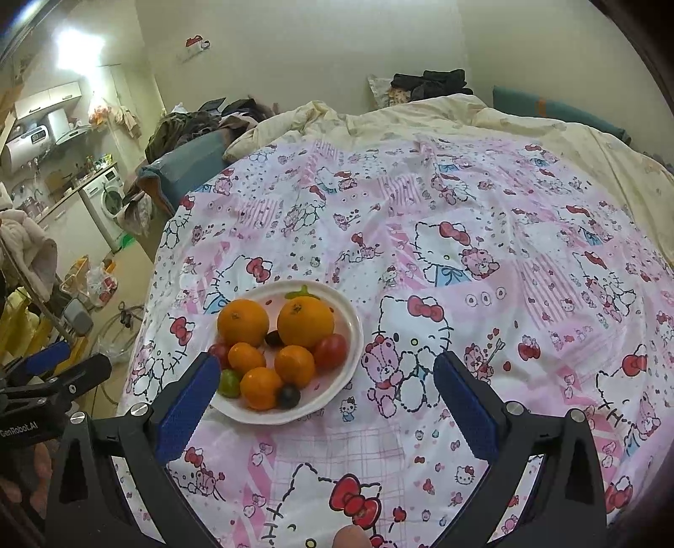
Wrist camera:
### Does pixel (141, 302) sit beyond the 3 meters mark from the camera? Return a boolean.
false

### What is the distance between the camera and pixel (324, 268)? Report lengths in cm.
about 37.5 centimeters

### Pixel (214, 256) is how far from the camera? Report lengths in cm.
about 43.9 centimeters

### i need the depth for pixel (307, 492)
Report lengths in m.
about 0.168 meters

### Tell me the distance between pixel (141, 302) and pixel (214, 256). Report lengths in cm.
about 120.9 centimeters

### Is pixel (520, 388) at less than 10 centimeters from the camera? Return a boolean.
false

